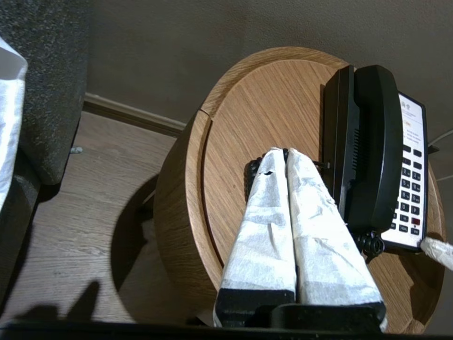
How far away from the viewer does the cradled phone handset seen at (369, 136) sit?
~35.4 centimetres
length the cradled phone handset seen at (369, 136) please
~22.3 centimetres
